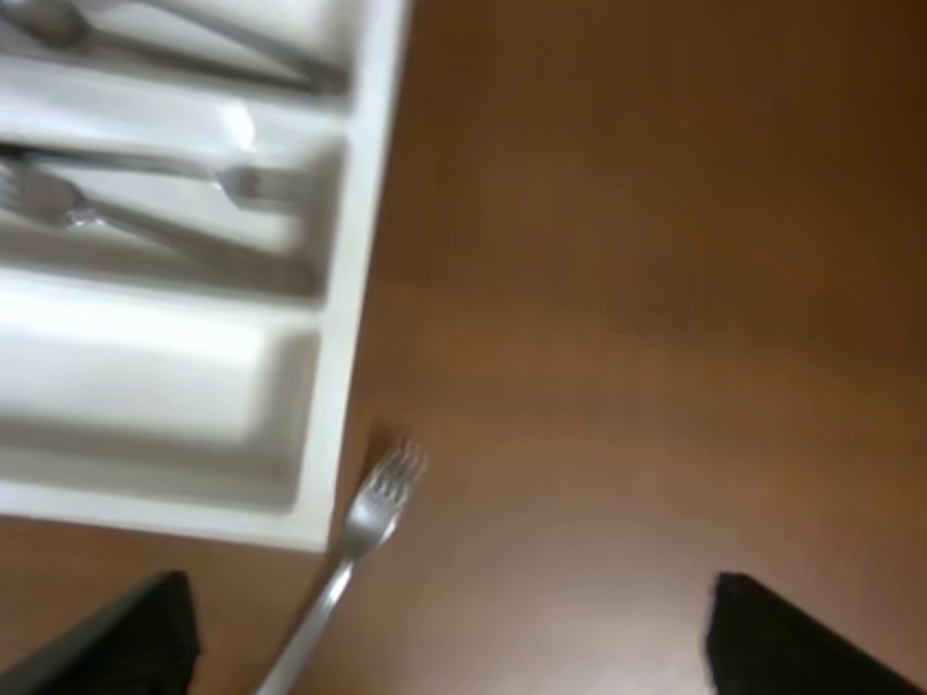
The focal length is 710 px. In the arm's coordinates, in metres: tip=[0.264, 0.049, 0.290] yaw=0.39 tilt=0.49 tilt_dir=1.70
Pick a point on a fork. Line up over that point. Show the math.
Fork: pixel (393, 478)
Going straight down, the gripper lands at: (370, 435)
Offset right in the picture ~ 0.013 m
Offset up in the picture ~ -0.024 m
Picture right, in the arm's axes = (cos(yaw), sin(yaw)) = (cos(0.39), sin(0.39)) = (0.925, 0.380)
Picture up, in the arm's axes = (-sin(yaw), cos(yaw)) = (-0.380, 0.925)
Move = offset right * picture right + offset up * picture up = 0.013 * (0.925, 0.380) + (-0.024) * (-0.380, 0.925) = (0.021, -0.017) m
Target = tip + move = (0.264, 0.049) + (0.021, -0.017) = (0.285, 0.032) m
Distance to move = sqrt(0.021**2 + (-0.017)**2) = 0.027 m
Already lined up (within 0.02 m)? 0.027 >= 0.02, so no
